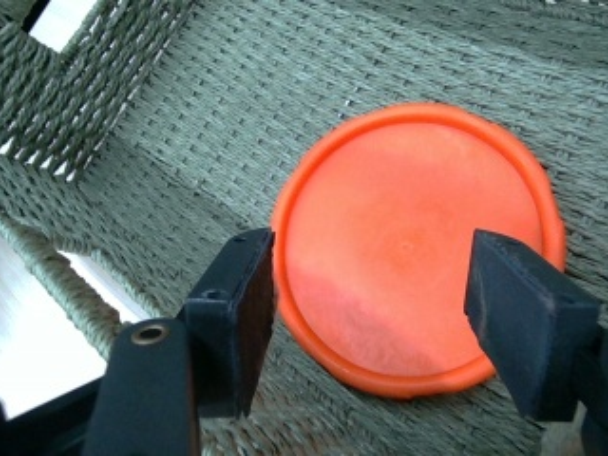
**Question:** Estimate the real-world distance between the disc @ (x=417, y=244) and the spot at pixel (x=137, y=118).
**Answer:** About 26.5 cm apart.

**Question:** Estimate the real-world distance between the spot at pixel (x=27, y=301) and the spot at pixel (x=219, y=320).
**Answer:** About 36.7 cm apart.

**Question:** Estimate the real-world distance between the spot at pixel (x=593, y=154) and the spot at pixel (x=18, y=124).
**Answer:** About 36.7 cm apart.

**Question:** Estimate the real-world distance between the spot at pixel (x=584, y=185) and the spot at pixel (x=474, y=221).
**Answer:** About 5.9 cm apart.

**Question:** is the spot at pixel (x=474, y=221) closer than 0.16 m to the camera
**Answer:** Nope

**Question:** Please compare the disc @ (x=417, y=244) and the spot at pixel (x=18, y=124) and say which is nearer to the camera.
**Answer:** Should be the disc @ (x=417, y=244).

